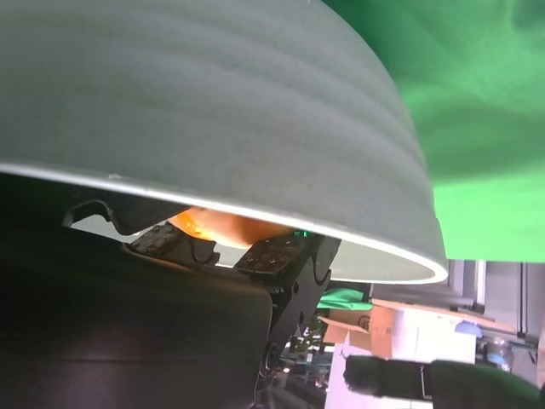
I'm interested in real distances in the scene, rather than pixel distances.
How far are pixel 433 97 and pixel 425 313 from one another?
2025mm

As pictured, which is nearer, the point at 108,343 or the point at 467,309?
the point at 108,343

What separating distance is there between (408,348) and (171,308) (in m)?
2.407

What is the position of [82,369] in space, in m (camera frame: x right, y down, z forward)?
(-0.039, 0.033, 0.066)

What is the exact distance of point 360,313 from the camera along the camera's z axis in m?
2.228

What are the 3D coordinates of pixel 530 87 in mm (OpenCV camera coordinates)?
(111, -51, 143)

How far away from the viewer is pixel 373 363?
0.215 metres

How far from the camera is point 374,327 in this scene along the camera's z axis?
2191 mm

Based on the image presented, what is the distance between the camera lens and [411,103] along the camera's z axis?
0.549 ft

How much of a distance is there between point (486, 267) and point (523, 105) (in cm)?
214.2

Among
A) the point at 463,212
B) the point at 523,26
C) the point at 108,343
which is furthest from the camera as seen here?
the point at 463,212

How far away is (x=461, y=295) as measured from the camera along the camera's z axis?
181.2cm

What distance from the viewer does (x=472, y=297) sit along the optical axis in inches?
70.41

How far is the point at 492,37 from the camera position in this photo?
0.123 meters

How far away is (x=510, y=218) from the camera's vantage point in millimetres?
292

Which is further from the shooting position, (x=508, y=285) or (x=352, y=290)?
(x=508, y=285)

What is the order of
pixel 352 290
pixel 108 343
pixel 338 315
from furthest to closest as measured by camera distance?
pixel 338 315 → pixel 352 290 → pixel 108 343

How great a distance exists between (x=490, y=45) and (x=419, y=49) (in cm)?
2.5

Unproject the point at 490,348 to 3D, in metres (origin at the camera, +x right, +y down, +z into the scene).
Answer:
(1.394, 0.938, 2.127)

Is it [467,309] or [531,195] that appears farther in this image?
[467,309]

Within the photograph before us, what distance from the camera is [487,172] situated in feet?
0.721

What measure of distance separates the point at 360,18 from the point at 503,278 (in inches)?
88.71

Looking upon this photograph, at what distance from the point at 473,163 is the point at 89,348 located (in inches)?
8.96
